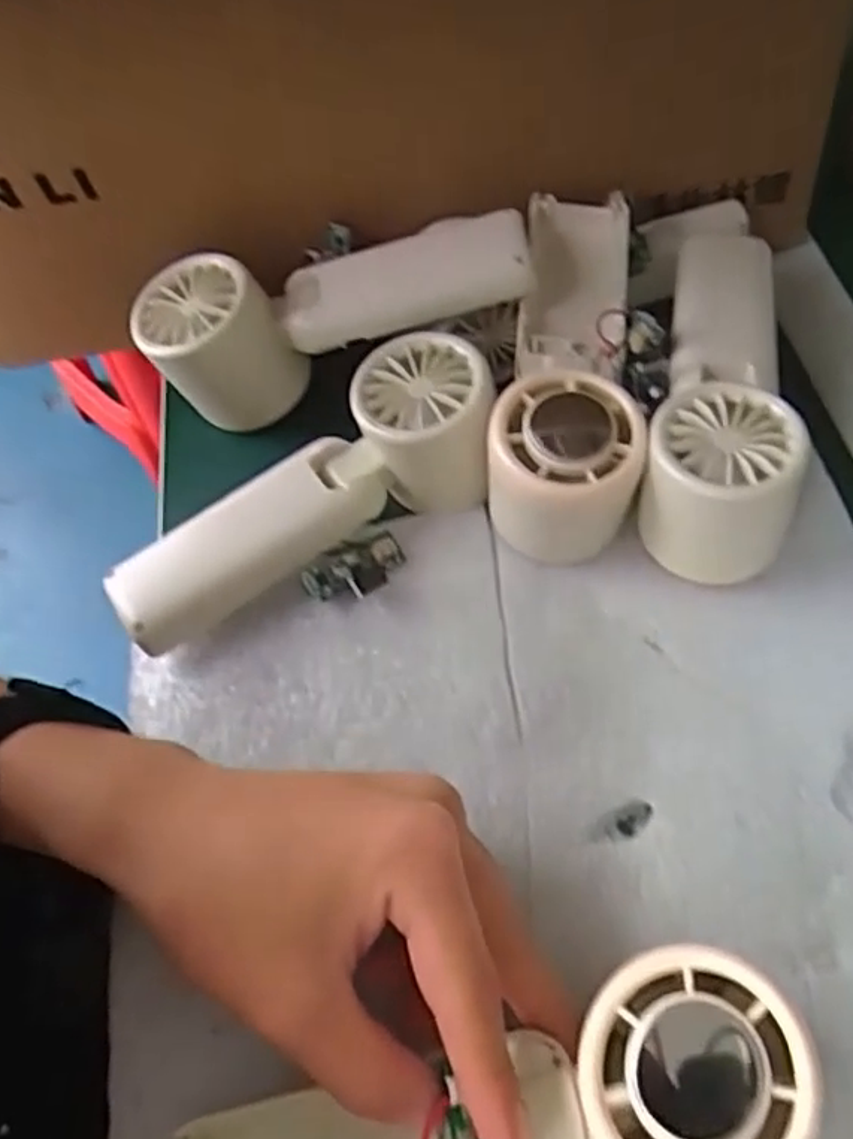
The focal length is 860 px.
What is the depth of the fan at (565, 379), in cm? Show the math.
Opposite edges: (567, 202), (565, 566)
Physical size ≈ 14.9 cm
Size in pixels = √((567 - 565)² + (566 - 202)²) = 364 px
Distance = focal length × physical size / size in pixels = 860 × 14.9 / 364 = 35.2 cm
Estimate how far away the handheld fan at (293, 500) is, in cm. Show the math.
Opposite edges: (103, 582), (493, 397)
Physical size ≈ 16.6 cm
Size in pixels = √((493 - 103)² + (582 - 397)²) = 432 px
Distance = focal length × physical size / size in pixels = 860 × 16.6 / 432 = 33.0 cm
